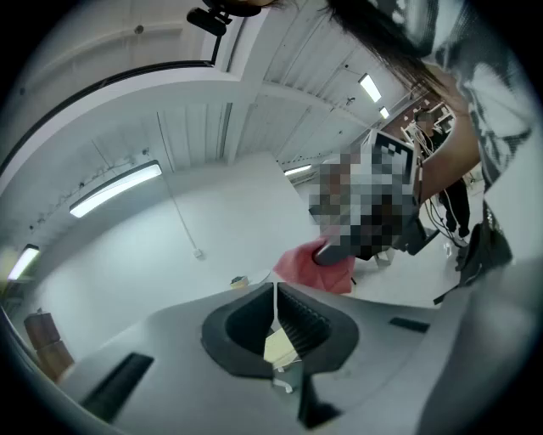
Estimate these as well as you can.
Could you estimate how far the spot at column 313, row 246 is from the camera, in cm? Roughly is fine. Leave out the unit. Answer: 17
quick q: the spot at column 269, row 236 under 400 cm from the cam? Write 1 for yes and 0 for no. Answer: 1
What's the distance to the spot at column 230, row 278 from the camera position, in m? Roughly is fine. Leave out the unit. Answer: 1.53
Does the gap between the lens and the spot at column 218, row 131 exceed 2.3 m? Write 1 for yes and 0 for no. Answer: 0
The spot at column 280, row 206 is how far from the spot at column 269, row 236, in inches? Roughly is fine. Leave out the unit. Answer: 23
